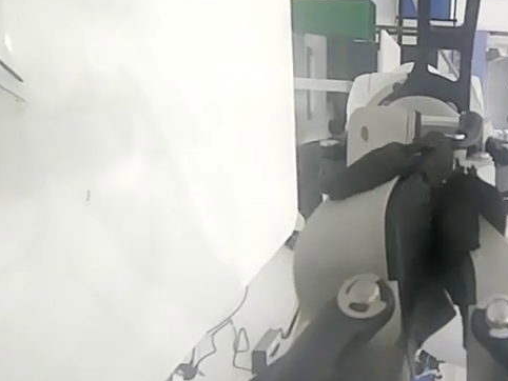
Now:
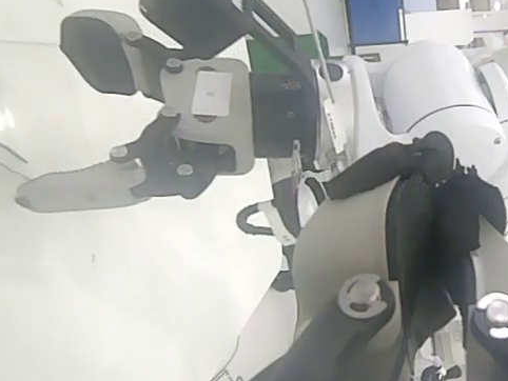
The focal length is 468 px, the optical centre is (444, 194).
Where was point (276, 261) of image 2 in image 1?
[292, 221]
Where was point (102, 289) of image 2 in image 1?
[93, 230]
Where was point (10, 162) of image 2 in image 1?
[0, 78]
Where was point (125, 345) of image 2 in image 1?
[111, 292]
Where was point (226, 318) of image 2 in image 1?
[226, 276]
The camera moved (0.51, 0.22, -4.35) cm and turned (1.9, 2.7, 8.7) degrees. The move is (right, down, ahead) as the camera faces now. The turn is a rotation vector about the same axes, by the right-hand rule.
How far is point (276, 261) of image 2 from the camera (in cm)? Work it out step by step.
Match in image 1: (292, 221)
Lens distortion: small
With the camera's turn undone = (292, 221) rotated by (-1.9, -2.7, -8.7) degrees = (274, 262)
Disparity in x = 274 - 276 = -2 px, too small to triangulate
Depth by eye ~ 87.2 cm
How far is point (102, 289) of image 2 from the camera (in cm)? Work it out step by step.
Match in image 1: (93, 230)
Lens distortion: small
With the camera's turn undone = (93, 230) rotated by (-1.9, -2.7, -8.7) degrees = (67, 304)
Disparity in x = 67 - 102 = -35 px
Pixels from centre = 67 - 444 = -377 px
Depth = (focal length * move right - pixels from centre * move ahead) / disparity = (468 * 0.51 - (-377) * (-4.35)) / (-35) = (238.68 - 1639.95) / (-35) = -1401.27 / (-35) = 40.0 cm
